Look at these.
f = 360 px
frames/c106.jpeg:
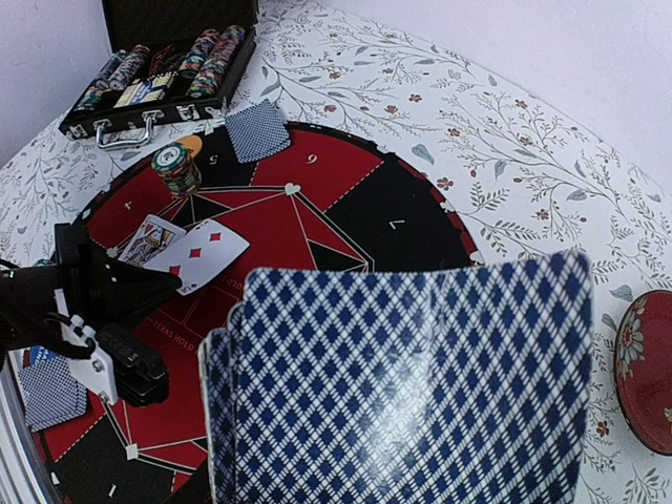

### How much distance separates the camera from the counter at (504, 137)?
Roughly 37.5 cm.

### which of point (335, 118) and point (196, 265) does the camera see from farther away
Point (335, 118).

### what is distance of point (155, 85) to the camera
Roughly 43.9 cm.

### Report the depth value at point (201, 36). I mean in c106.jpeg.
Roughly 47.2 cm.

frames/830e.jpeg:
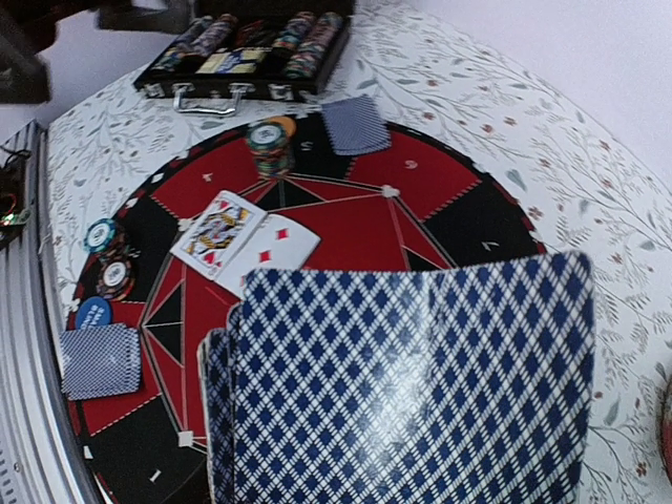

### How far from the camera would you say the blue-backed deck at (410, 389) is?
Roughly 5.3 cm.

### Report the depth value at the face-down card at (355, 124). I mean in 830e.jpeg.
Roughly 38.5 cm.

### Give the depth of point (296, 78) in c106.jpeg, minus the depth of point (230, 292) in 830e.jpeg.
15.2 cm.

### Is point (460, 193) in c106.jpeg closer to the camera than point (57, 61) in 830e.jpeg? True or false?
True.

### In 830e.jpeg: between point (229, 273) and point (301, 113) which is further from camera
Point (301, 113).

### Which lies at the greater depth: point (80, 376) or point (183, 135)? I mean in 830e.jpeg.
Point (183, 135).

